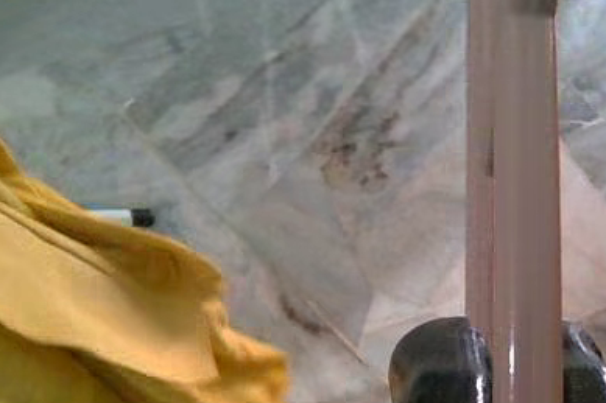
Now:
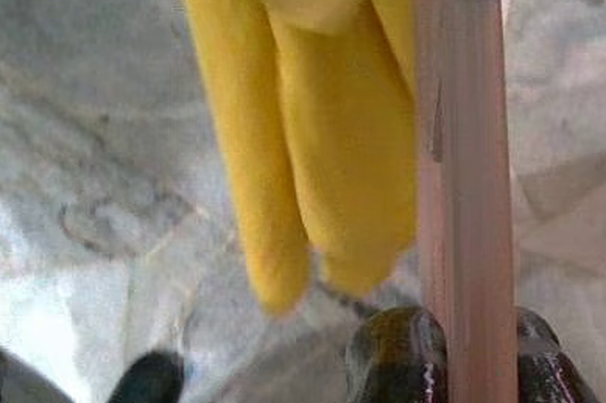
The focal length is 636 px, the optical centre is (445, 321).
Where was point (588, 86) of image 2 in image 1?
out of view
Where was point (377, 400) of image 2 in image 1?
on the gripper
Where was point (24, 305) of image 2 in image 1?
out of view
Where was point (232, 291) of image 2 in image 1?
out of view
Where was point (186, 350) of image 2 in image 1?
out of view
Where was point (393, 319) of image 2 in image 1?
on the gripper
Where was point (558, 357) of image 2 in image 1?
on the gripper
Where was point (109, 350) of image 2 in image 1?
out of view
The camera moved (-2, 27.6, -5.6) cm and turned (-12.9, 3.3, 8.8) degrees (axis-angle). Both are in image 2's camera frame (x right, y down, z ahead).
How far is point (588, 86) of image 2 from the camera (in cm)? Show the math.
Match in image 1: out of view, so can't triangulate
Depth by eye ≈ 85.7 cm
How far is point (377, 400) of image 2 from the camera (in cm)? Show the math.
Match in image 1: it moves with the camera, so can't triangulate
Depth by eye ≈ 6.5 cm
